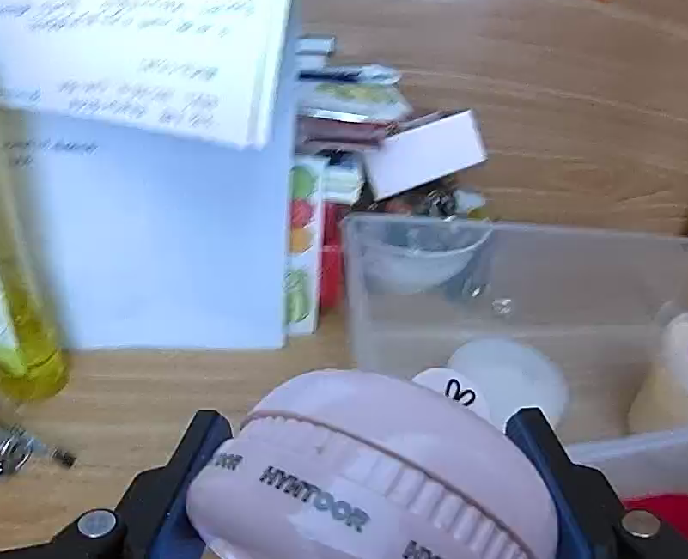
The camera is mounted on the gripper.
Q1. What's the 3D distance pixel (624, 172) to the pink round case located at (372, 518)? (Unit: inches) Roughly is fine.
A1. ~17 inches.

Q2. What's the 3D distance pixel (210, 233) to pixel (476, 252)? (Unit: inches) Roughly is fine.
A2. ~6 inches.

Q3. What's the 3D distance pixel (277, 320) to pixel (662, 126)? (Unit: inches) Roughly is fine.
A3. ~14 inches.

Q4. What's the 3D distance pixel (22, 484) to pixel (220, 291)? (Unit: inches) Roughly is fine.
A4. ~6 inches.

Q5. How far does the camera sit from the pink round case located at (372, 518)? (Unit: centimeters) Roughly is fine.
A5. ~6 centimeters.

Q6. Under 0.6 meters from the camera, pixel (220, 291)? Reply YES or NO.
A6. YES.

